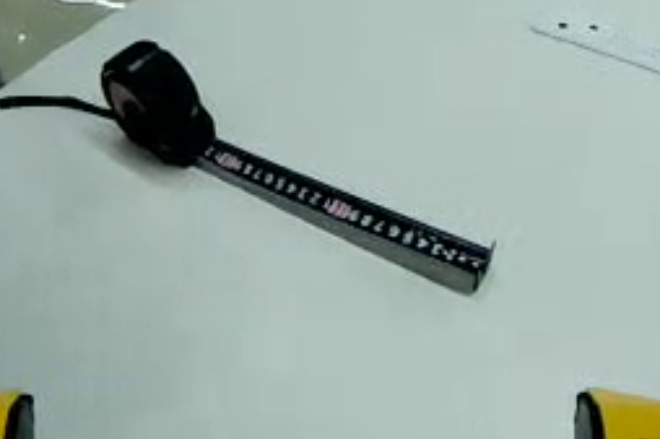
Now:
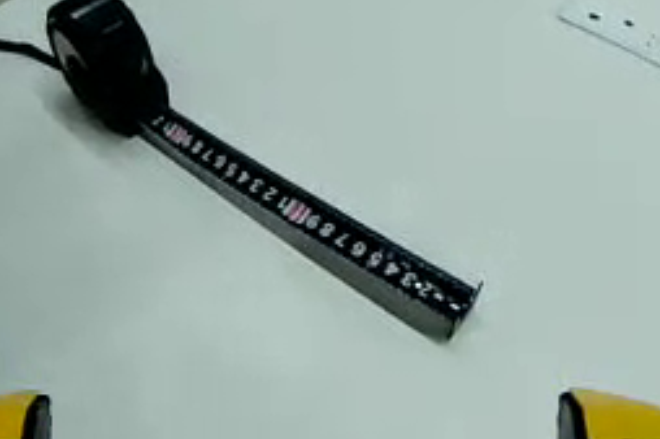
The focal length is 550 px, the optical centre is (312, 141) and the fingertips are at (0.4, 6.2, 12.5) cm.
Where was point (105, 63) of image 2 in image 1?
[160, 107]
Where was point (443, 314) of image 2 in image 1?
[468, 271]
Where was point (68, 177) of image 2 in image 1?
[137, 207]
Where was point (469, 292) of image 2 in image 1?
[485, 252]
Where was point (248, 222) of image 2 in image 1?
[299, 223]
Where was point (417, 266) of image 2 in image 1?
[441, 238]
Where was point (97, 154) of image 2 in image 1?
[159, 185]
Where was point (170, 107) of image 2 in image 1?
[218, 139]
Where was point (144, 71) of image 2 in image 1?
[194, 112]
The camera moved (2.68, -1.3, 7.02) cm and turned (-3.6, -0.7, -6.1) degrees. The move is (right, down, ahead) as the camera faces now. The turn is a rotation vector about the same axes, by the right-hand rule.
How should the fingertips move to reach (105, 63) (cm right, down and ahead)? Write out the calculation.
Same point in image 1: (160, 107)
Lens distortion: too large to triangulate
Depth ≈ 32.1 cm
Right of the camera ≈ -12.9 cm
Down from the camera ≈ -4.8 cm
Offset = (right, down, depth) − fingertips = (-12.9, -4.8, 32.1) − (0.4, 6.2, 12.5) = (-13.3, -11.0, 19.6) cm
Would the fingertips close on that exact spot? no
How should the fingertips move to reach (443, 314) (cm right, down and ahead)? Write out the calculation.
Same point in image 1: (468, 271)
Lens distortion: small
With the camera's turn undone = (468, 271) rotated by (3.6, 0.7, 6.1) degrees = (460, 251)
Shift in y = 251 − 314 = -63 px
Pixels from centre = 251 − 141 = 110 px
Depth = (focal length × move down − pixels from centre × move ahead) / shift = (550 × (-1.3) − 110 × 7.02) / (-63) = (-715 − 772.2) / (-63) = -1487.2 / (-63) = 23.6 cm
Right of the camera ≈ 6.0 cm
Down from the camera ≈ 7.9 cm
Offset = (right, down, depth) − fingertips = (6.0, 7.9, 23.6) − (0.4, 6.2, 12.5) = (5.6, 1.7, 11.1) cm
Would the fingertips close on that exact spot? no
